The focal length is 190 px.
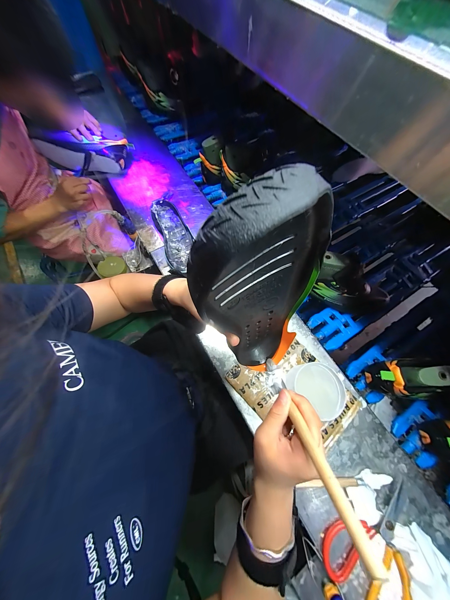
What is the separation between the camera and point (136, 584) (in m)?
0.150

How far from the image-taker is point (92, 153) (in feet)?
1.912

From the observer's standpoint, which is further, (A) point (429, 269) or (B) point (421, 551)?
(A) point (429, 269)

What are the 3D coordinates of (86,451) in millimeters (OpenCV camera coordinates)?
(-124, 136, 173)

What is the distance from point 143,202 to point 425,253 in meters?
0.915

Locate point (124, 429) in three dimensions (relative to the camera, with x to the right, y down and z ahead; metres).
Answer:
(-0.105, 0.136, 0.203)

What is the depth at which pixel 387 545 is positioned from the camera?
32.7 cm

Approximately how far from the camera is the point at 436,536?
13.55 inches

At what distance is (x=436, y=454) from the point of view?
0.403 metres

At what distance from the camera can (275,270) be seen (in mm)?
161

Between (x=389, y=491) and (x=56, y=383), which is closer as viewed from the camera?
(x=56, y=383)

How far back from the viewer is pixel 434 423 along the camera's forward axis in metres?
0.410

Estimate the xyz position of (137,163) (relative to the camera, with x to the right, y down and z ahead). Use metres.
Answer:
(-0.301, -0.475, 0.673)

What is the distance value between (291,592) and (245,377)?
0.393 metres

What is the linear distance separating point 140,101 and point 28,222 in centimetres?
77.0

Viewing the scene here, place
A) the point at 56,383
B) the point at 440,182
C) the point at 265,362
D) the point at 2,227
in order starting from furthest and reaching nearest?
the point at 2,227 → the point at 440,182 → the point at 265,362 → the point at 56,383

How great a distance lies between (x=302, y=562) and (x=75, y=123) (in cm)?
121.6

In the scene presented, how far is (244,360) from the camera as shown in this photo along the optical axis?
0.898ft

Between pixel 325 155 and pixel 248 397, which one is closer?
pixel 248 397

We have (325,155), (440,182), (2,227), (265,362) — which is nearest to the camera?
(265,362)

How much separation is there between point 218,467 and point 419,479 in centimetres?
39.8

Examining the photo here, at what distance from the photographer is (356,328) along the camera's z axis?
1.682 feet

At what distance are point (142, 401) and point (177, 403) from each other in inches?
3.67
